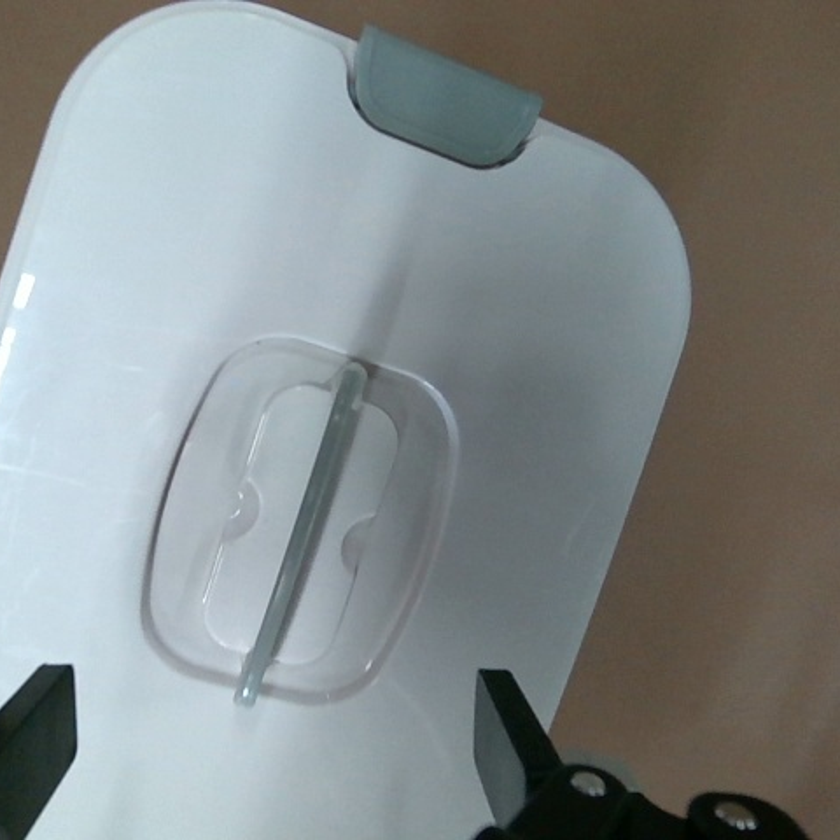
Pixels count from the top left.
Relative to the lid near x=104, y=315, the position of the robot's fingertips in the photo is lower.
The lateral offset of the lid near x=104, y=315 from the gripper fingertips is 6 cm to the left.
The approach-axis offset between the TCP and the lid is 7 cm.
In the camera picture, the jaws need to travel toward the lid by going up.
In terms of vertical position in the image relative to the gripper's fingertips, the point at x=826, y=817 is further down.
